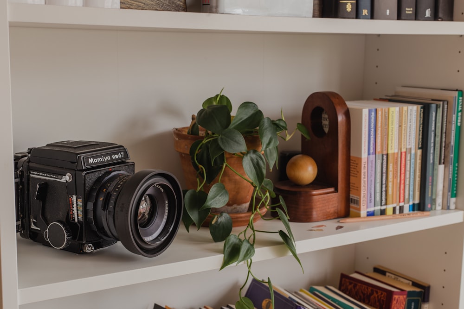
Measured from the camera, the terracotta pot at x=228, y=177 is 1.295 meters away.
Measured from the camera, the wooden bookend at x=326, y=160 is 1.409 meters away.
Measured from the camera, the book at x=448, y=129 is 1.437 meters away.
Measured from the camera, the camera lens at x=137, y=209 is 1.149 meters away.
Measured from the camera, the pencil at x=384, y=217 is 1.400 meters away.
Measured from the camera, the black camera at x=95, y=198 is 1.169 meters away.
